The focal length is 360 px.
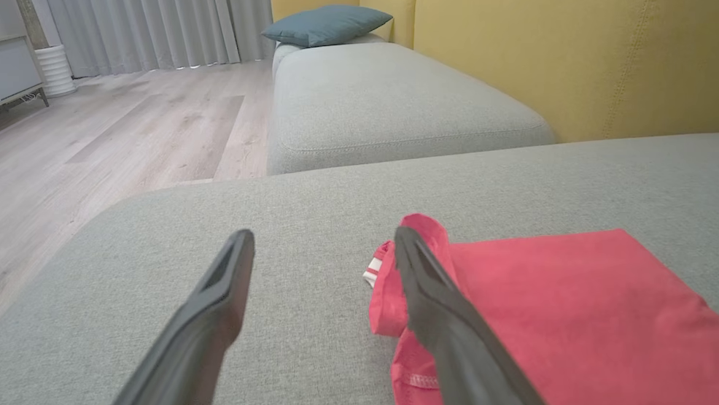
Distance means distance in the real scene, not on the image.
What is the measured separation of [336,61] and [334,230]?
0.962m

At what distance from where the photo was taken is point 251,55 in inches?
135.12

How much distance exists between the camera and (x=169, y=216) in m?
0.390

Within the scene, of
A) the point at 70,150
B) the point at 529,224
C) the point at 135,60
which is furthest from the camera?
the point at 135,60

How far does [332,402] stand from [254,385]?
0.050 m

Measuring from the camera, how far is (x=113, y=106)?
2196 millimetres

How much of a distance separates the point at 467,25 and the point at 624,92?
0.590 metres

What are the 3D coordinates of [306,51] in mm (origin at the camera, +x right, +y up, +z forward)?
(-215, 613, 1434)

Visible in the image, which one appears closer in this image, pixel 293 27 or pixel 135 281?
pixel 135 281

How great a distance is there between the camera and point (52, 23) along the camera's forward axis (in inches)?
114.15

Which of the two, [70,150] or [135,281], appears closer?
[135,281]

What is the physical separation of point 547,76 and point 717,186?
452 mm

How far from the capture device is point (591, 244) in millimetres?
278

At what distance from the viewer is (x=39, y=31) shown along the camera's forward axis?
2419 millimetres

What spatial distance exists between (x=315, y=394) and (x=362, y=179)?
28.0 centimetres

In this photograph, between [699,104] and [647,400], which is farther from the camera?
[699,104]

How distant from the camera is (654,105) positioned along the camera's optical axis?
2.114 ft

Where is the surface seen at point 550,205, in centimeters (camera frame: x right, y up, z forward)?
(18.5, -0.3, 36.5)

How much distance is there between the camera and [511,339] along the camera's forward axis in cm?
19.8

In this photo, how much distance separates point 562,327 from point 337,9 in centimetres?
185.4

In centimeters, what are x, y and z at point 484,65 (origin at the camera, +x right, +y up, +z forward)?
(33.9, 37.5, 101.2)

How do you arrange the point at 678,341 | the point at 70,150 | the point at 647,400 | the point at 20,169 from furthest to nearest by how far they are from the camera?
the point at 70,150
the point at 20,169
the point at 678,341
the point at 647,400

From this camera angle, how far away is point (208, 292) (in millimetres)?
76
